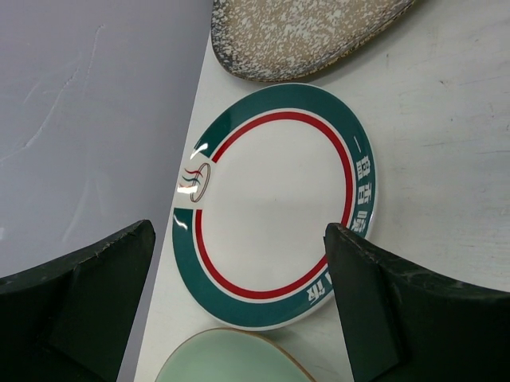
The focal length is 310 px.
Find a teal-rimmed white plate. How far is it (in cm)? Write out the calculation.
Position in the image: (282, 167)
Edge pixels: (208, 311), (335, 97)
Apparent size = sqrt((335 - 208)^2 + (311 - 97)^2) = 249 px
True size: about 19.1 cm
Distance from the camera = focal length * true size / apparent size = 310 * 19.1 / 249 = 23.8 cm
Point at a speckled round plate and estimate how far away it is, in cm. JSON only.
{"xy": [266, 40], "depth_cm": 31.8}
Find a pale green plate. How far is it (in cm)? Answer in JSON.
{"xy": [217, 354], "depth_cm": 23.8}
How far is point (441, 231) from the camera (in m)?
0.183
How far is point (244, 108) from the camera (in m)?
0.293
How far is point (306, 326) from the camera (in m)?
0.219
